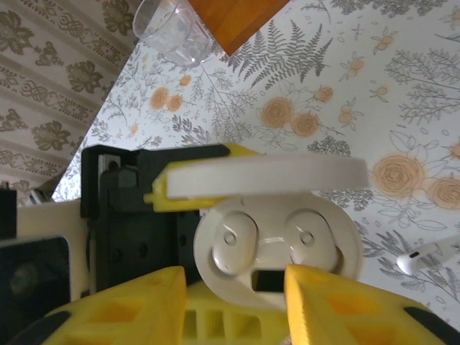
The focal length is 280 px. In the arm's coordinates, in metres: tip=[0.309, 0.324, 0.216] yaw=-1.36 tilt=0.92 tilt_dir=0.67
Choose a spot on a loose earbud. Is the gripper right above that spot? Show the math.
Loose earbud: at (407, 264)
Going straight down, the gripper lands at: (245, 279)
Error right in the image ≈ 0.052 m
Error up in the image ≈ 0.007 m
Image right, in the arm's axes = (cos(yaw), sin(yaw)) = (cos(-1.36), sin(-1.36)) = (0.209, -0.978)
Image up, in the arm's axes = (-sin(yaw), cos(yaw)) = (0.978, 0.209)
Move = error right × image right + error up × image up = 0.052 × (0.209, -0.978) + 0.007 × (0.978, 0.209) = (0.018, -0.049) m
New position = tip + move = (0.309, 0.324) + (0.018, -0.049) = (0.327, 0.275) m
Length of the move = √(0.018² + (-0.049)²) = 0.052 m
Lined up (within 0.02 m)? 0.052 ≥ 0.02, so no
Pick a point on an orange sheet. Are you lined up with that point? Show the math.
Orange sheet: at (237, 17)
Going straight down, the gripper lands at: (245, 279)
Error right in the image ≈ -0.087 m
Error up in the image ≈ 0.341 m
Image right, in the arm's axes = (cos(yaw), sin(yaw)) = (cos(-1.36), sin(-1.36)) = (0.209, -0.978)
Image up, in the arm's axes = (-sin(yaw), cos(yaw)) = (0.978, 0.209)
Move = error right × image right + error up × image up = -0.087 × (0.209, -0.978) + 0.341 × (0.978, 0.209) = (0.315, 0.156) m
New position = tip + move = (0.309, 0.324) + (0.315, 0.156) = (0.624, 0.480) m
Length of the move = √(0.315² + 0.156²) = 0.352 m
Lined up (within 0.02 m)? 0.352 ≥ 0.02, so no
